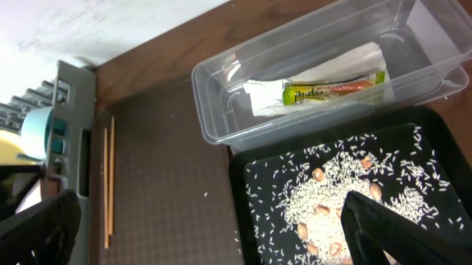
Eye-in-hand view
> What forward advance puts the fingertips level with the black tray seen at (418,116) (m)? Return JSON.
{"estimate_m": 0.237}
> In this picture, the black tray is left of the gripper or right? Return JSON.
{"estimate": "right"}
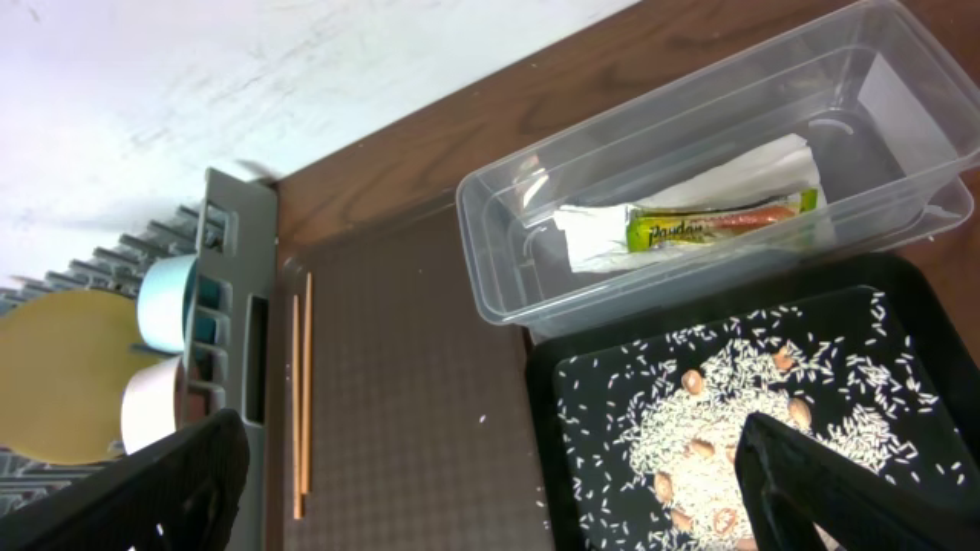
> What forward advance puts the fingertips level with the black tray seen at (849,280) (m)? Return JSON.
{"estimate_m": 0.246}
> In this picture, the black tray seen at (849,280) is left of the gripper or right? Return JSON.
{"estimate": "right"}
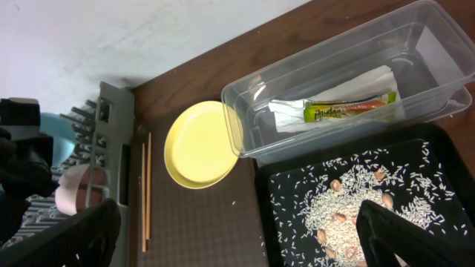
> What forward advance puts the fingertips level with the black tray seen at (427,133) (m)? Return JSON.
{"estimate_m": 0.236}
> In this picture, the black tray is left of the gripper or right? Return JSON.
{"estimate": "right"}
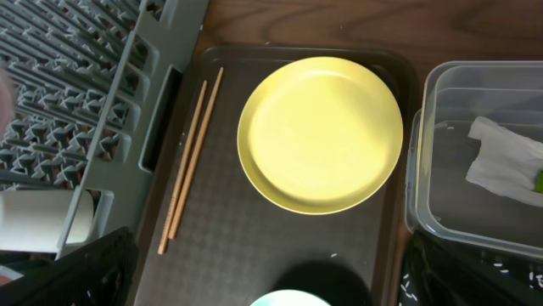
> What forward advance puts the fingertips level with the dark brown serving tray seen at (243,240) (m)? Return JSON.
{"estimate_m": 0.180}
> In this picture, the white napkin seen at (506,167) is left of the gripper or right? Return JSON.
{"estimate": "right"}
